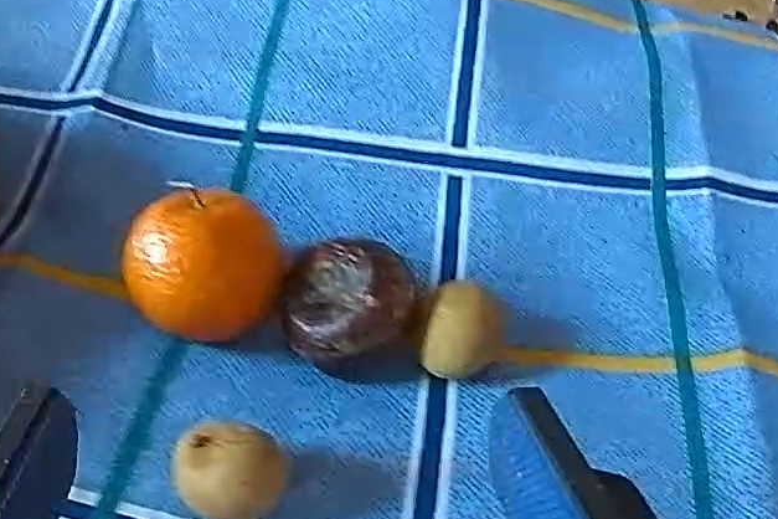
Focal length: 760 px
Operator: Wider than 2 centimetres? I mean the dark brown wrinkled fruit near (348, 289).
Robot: yes
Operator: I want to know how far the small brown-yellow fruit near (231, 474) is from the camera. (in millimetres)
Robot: approx. 167 millimetres
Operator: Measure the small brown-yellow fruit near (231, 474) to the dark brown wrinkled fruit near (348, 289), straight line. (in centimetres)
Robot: approx. 6.6 centimetres
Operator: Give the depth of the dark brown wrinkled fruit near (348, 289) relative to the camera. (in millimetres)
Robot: approx. 211 millimetres
